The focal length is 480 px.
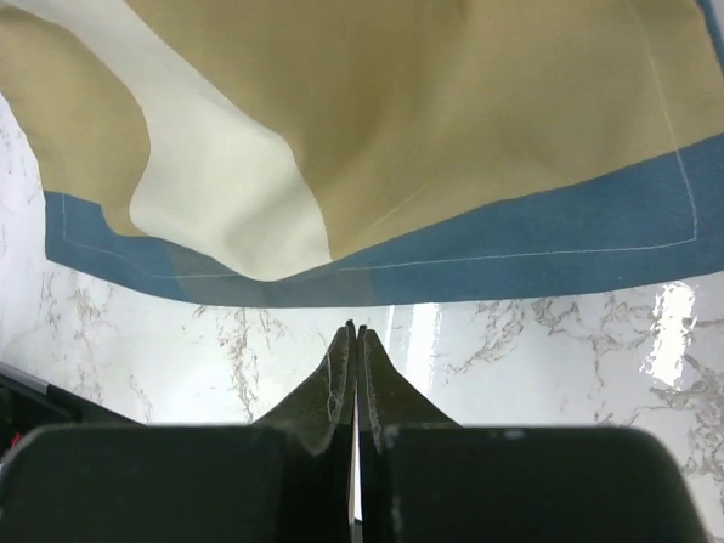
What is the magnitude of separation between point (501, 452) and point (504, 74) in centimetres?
20.6

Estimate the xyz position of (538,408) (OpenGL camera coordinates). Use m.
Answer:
(0.084, -0.065, -0.224)

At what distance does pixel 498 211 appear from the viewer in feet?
0.733

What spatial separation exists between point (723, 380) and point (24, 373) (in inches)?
19.72

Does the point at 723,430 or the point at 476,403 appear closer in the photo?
the point at 723,430

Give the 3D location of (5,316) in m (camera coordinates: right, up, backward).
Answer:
(-0.324, -0.041, -0.428)

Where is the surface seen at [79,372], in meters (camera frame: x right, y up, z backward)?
(-0.229, -0.082, -0.382)

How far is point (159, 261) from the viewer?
332mm

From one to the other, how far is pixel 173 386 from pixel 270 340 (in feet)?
0.309

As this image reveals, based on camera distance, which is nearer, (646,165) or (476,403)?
(646,165)

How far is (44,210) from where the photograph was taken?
39.7 cm

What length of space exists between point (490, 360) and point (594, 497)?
21.0cm

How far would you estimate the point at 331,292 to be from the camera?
27.2cm

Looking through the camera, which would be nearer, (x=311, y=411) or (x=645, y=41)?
(x=311, y=411)

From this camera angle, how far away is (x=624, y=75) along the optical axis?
0.636 feet

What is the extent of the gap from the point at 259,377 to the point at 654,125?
248mm

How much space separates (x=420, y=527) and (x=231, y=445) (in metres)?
0.014

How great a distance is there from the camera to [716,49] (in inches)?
7.31

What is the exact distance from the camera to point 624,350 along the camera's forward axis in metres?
0.207

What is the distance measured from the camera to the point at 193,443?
3.3 centimetres

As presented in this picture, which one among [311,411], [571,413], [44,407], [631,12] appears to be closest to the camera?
[311,411]

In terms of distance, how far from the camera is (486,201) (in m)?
0.224

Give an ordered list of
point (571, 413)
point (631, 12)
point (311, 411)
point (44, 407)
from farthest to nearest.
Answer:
point (44, 407), point (571, 413), point (631, 12), point (311, 411)
